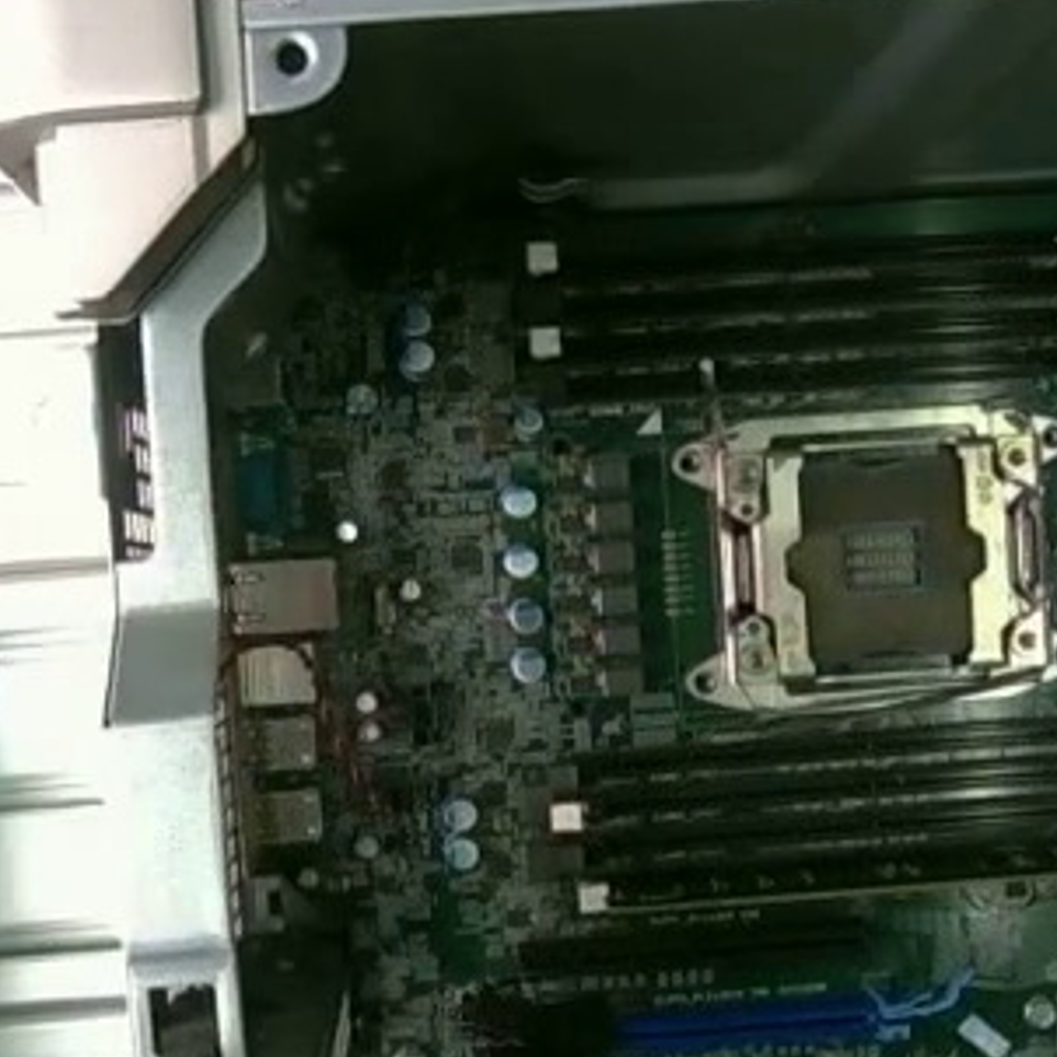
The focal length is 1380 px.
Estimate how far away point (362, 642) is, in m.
0.350
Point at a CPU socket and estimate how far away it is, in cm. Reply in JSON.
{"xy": [887, 540], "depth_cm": 34.9}
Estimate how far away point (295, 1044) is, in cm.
26.8
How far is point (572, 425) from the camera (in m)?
0.349
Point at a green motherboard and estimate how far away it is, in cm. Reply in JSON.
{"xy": [1009, 862], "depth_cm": 34.5}
